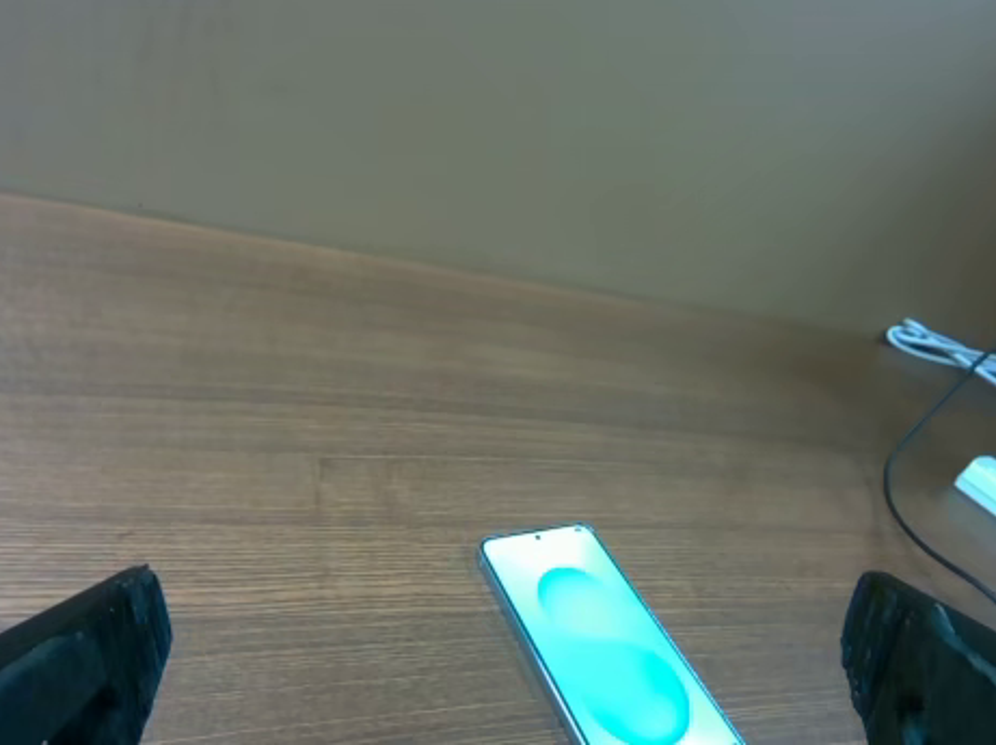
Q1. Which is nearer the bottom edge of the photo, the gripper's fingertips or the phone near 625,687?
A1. the phone near 625,687

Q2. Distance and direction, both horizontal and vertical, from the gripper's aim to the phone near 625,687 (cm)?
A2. right 4.7 centimeters / down 18.7 centimeters

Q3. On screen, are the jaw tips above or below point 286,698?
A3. above

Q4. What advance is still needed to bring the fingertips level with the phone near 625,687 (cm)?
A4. 13.7 centimeters

